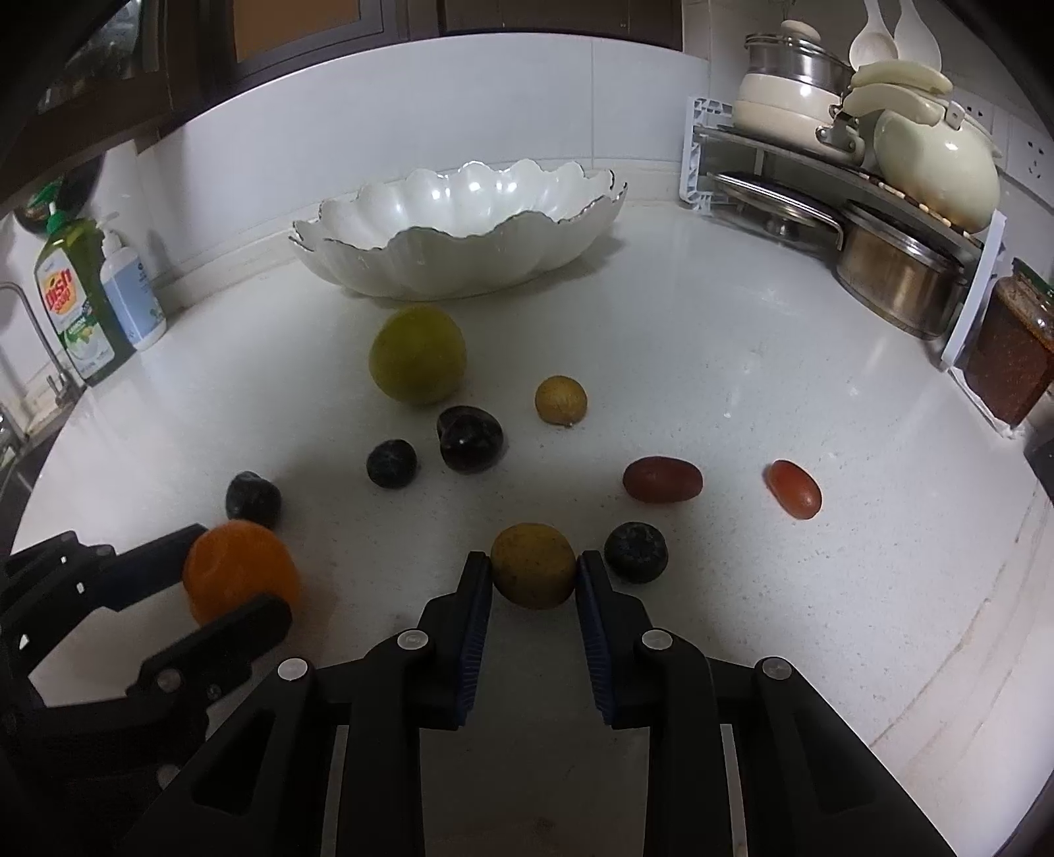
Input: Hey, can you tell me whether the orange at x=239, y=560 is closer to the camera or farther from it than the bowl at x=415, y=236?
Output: closer
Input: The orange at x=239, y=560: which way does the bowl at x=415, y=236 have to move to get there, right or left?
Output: left
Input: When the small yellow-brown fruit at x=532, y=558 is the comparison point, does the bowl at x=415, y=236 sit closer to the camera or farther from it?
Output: farther
